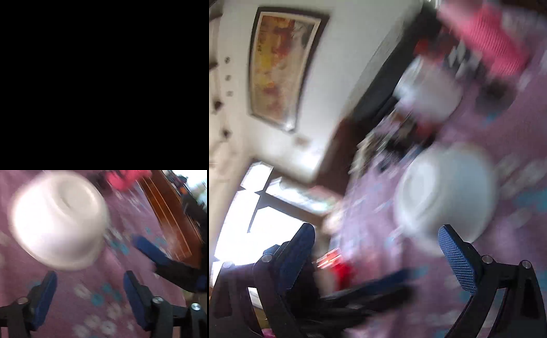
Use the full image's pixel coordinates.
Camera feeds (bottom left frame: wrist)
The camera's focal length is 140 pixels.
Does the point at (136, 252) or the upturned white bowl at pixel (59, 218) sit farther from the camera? point at (136, 252)
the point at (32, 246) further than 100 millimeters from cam yes
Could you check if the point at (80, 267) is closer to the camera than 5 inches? no
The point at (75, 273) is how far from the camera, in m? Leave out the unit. 0.187
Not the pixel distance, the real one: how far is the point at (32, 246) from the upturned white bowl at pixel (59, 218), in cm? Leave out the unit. 5.4
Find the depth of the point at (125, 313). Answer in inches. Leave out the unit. 8.6
